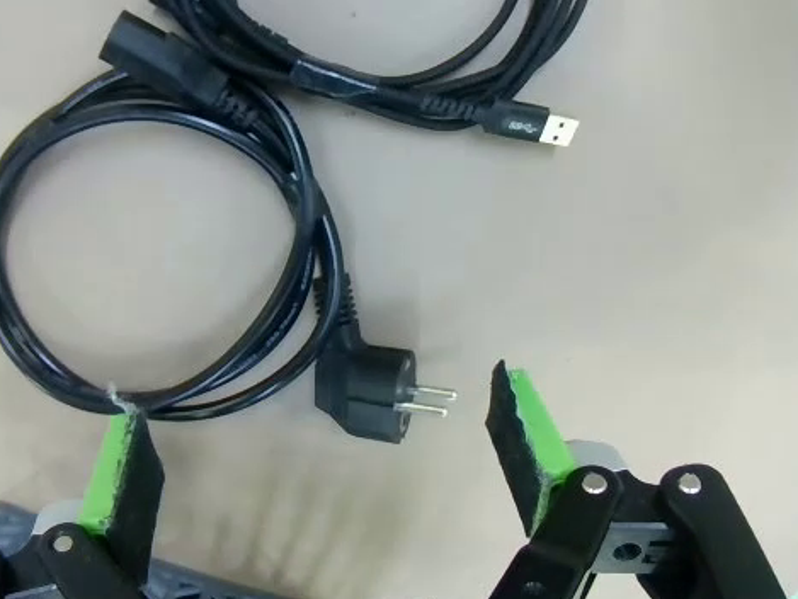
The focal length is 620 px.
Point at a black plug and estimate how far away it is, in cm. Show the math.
Pixel: (364, 385)
Endpoints: (324, 410), (392, 347)
Size in pixels = sqrt((392 - 324)**2 + (410 - 347)**2) = 93 px
Actual size ~ 3.6 cm
Distance from the camera = focal length * actual size / size in pixels = 620 * 3.6 / 93 = 24.0 cm
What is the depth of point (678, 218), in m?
0.231
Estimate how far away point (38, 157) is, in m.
0.237
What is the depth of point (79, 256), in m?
0.247
